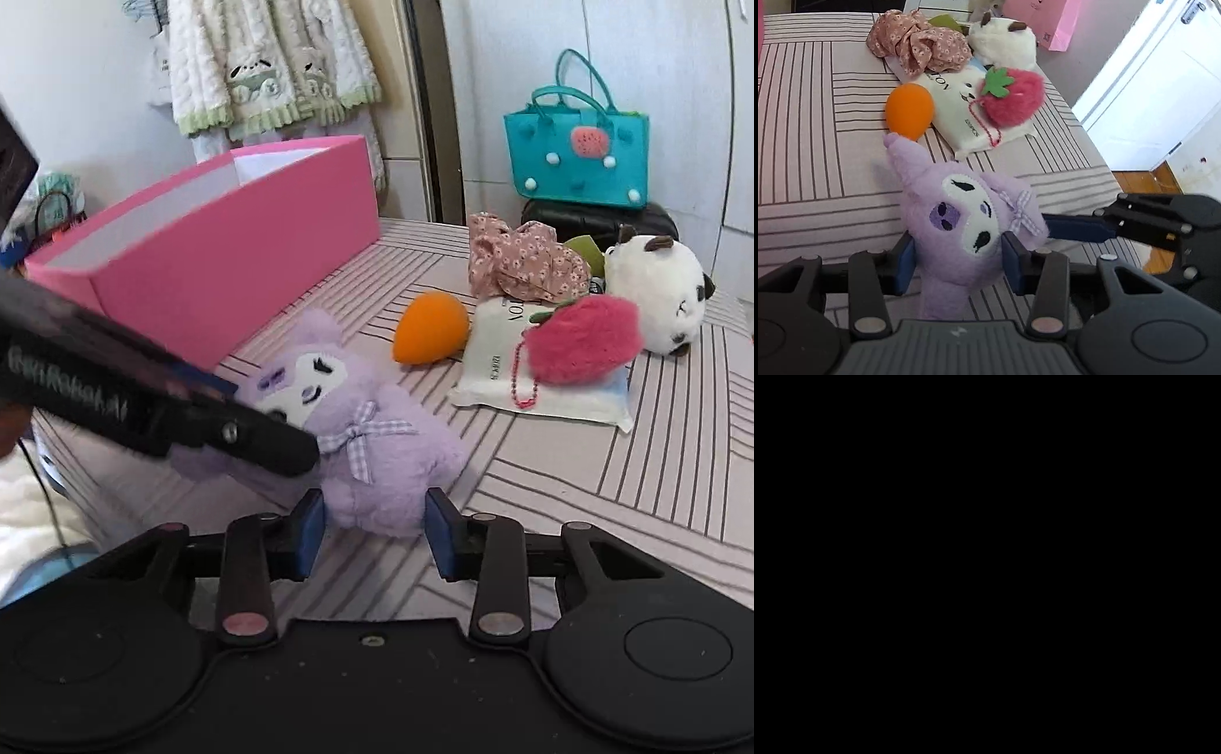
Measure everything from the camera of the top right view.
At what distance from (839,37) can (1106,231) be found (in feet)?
1.057

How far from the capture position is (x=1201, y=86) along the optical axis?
1.013 meters

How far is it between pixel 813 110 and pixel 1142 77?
38.68 inches

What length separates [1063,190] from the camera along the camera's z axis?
0.930 ft

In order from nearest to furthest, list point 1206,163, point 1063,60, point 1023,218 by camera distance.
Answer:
1. point 1023,218
2. point 1063,60
3. point 1206,163

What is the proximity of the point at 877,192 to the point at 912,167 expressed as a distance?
5.8 centimetres

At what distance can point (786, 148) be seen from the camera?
18.7 cm

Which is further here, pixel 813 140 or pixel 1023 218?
pixel 813 140

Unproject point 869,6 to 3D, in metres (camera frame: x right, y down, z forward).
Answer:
(-0.343, -0.533, 0.717)

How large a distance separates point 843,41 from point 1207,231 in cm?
37.6

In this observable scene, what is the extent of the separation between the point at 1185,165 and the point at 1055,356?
1.819 metres

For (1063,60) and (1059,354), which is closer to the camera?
(1059,354)

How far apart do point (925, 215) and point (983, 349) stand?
0.331 feet

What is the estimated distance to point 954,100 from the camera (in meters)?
0.259

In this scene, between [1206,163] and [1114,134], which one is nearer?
[1114,134]

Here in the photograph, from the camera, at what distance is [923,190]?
153 mm

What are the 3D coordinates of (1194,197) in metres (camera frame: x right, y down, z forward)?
(0.153, 0.010, 0.186)

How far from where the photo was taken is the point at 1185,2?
1.997 feet

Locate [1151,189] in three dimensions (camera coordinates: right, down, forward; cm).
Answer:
(94.8, 2.3, 157.5)

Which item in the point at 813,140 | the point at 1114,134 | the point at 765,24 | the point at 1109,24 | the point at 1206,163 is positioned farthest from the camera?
the point at 1206,163

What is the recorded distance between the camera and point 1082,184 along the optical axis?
11.88 inches

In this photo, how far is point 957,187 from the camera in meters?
0.156

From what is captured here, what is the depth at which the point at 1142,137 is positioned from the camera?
1.246 metres
